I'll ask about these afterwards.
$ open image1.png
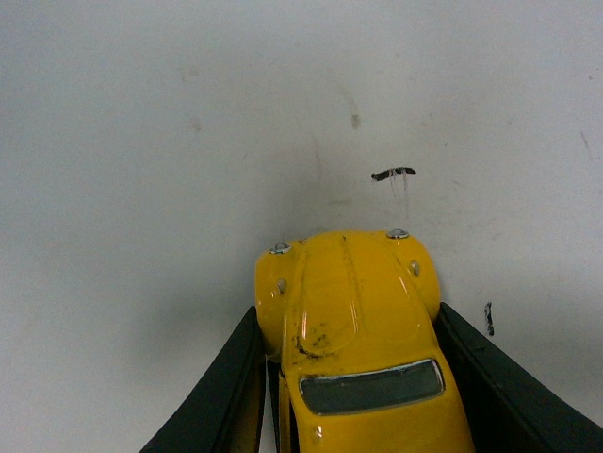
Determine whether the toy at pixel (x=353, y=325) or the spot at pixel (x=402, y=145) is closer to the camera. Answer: That would be the toy at pixel (x=353, y=325).
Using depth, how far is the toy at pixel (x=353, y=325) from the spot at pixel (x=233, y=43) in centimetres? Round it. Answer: roughly 10cm
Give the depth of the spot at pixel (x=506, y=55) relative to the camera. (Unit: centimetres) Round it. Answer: I'd estimate 13cm.
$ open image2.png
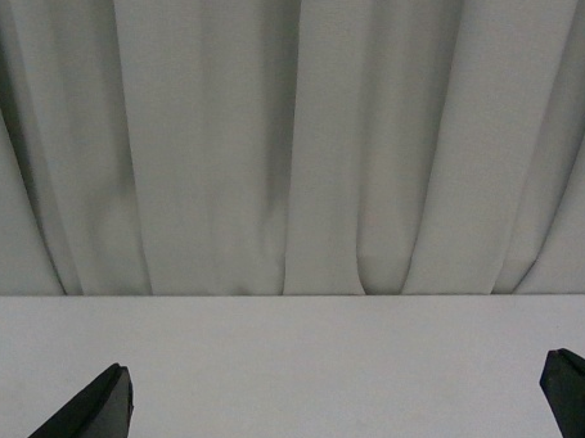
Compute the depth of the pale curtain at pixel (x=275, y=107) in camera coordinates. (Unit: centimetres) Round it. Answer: Somewhere near 44cm.
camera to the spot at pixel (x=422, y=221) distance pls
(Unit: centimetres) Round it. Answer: 50cm from the camera.
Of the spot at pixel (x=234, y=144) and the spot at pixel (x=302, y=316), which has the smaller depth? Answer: Looks like the spot at pixel (x=234, y=144).
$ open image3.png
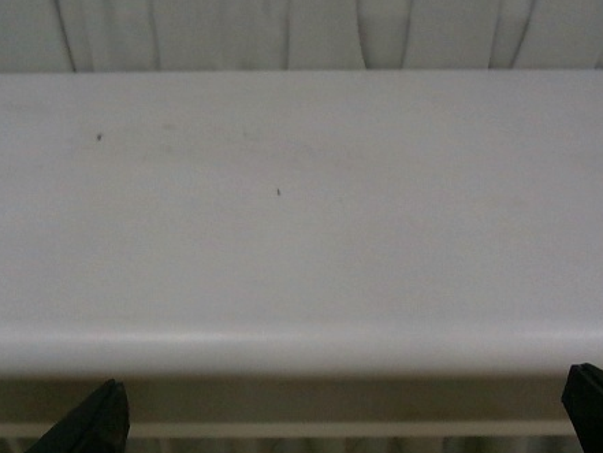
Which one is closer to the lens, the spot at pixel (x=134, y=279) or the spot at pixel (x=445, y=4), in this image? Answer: The spot at pixel (x=134, y=279).
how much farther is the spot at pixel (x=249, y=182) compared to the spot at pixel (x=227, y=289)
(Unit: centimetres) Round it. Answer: That's about 11cm.
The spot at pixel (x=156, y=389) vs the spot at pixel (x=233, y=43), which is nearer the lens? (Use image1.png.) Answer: Pretty sure it's the spot at pixel (x=156, y=389).
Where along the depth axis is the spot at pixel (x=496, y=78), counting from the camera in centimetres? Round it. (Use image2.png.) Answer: Depth: 42cm.
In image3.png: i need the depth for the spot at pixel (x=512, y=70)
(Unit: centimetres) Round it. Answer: The spot at pixel (x=512, y=70) sits about 66cm away.
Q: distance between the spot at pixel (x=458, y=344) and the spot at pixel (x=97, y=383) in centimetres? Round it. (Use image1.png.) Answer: Straight line: 9cm.
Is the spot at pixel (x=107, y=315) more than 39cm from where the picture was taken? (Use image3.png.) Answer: No.
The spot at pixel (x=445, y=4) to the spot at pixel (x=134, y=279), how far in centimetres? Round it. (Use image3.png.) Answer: That's roughly 47cm.
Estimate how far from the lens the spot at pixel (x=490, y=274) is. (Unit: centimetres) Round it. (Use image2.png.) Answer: Approximately 53cm.
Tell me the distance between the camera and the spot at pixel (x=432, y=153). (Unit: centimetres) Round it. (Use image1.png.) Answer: It's 12cm away.
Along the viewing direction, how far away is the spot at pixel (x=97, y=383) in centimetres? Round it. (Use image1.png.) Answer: The spot at pixel (x=97, y=383) sits about 10cm away.
